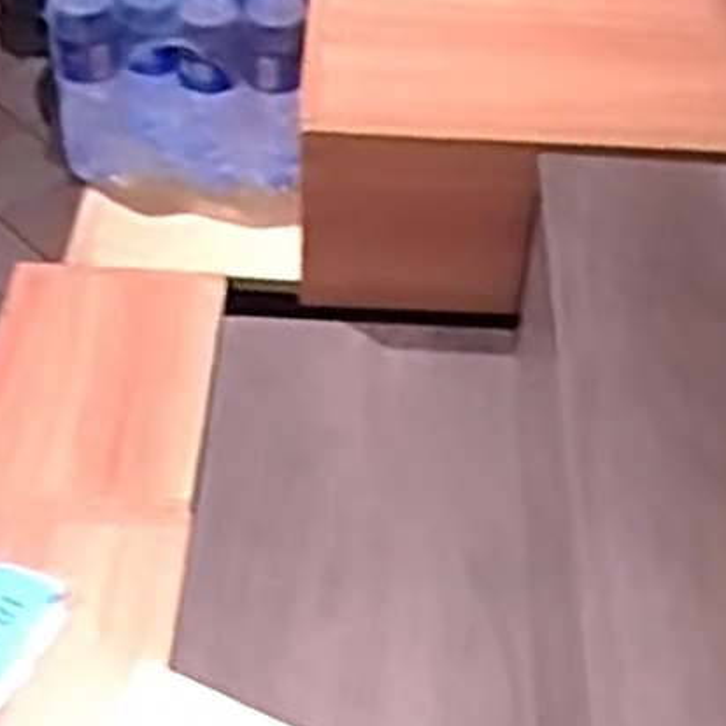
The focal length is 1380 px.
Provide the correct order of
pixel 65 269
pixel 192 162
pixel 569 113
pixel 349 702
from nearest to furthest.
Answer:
pixel 349 702 → pixel 569 113 → pixel 65 269 → pixel 192 162

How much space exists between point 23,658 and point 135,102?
610 millimetres

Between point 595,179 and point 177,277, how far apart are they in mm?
448

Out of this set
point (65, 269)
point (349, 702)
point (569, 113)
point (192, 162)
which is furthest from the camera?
point (192, 162)

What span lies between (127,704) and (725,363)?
0.494 metres

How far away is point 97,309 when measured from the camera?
1.299 meters

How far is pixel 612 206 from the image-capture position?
1066mm

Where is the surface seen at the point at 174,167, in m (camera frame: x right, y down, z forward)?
(-0.199, -0.206, 1.475)

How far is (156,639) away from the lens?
1.028m

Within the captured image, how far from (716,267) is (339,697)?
425 millimetres

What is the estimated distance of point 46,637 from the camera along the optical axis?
1.048 meters

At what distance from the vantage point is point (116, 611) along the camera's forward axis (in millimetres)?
1050

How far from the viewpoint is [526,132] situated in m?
1.198

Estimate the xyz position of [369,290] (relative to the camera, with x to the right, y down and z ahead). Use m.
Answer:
(0.006, -0.070, 1.334)

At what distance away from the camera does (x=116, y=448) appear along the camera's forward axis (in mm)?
1243

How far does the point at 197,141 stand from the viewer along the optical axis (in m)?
1.444

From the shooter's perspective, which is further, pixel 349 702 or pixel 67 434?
pixel 67 434

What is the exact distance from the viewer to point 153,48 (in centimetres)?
134.9

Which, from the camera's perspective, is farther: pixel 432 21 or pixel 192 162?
pixel 192 162

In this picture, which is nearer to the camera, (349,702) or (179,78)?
(349,702)

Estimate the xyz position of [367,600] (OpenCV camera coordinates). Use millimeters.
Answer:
(3, 183, 1062)

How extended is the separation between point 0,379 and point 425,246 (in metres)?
0.403

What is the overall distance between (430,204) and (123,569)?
0.428 meters
